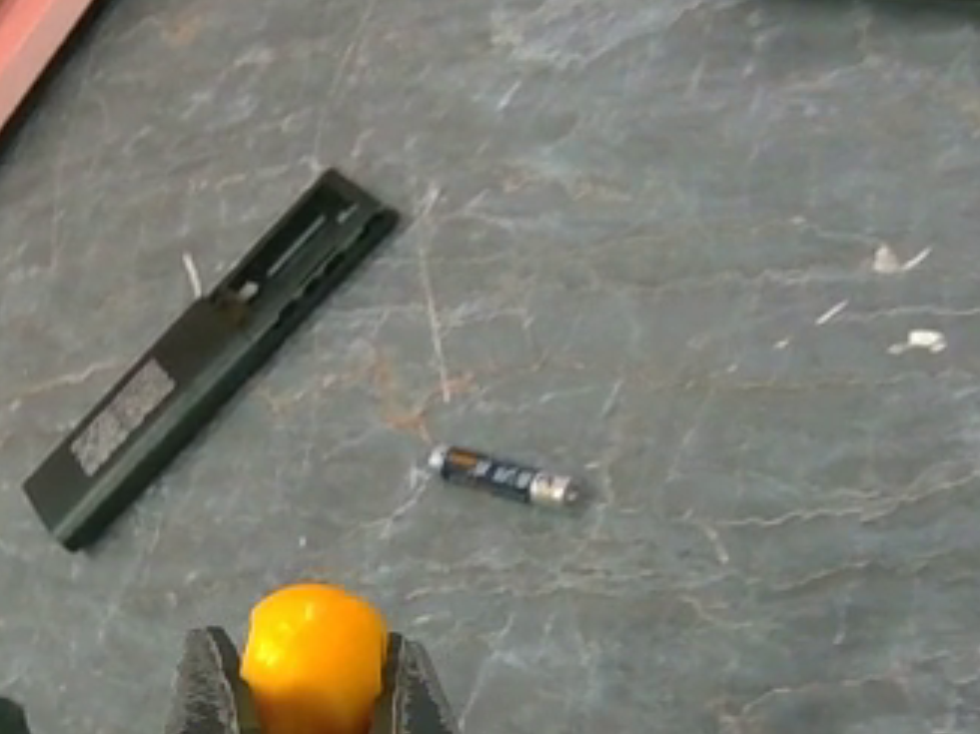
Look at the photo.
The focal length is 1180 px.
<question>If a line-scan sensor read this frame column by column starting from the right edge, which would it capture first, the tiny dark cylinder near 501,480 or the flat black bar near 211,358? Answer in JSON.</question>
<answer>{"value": "the tiny dark cylinder"}</answer>
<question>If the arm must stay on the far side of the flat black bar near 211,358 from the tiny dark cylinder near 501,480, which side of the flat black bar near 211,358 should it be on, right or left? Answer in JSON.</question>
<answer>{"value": "left"}</answer>
